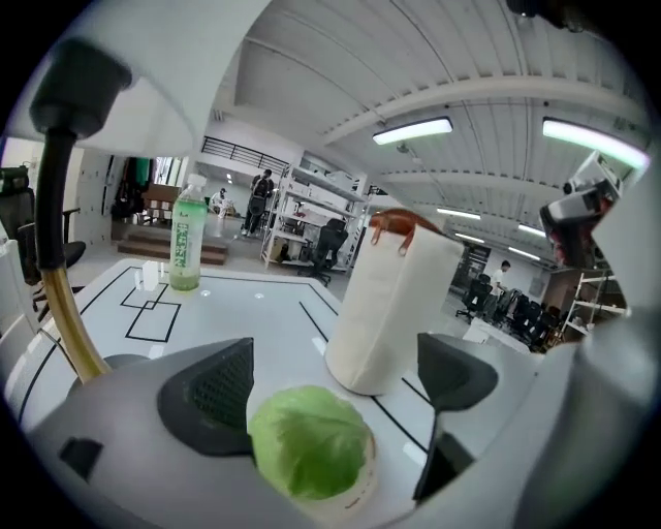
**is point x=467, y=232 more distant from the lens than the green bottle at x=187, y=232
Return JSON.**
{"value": true}

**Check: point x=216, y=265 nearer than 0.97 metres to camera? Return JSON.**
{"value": false}

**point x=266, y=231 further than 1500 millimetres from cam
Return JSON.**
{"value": true}

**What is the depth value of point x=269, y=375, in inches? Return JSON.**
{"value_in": 6.6}

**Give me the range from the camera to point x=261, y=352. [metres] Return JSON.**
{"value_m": 0.199}

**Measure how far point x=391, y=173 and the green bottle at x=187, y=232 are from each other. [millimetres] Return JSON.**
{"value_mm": 4374}

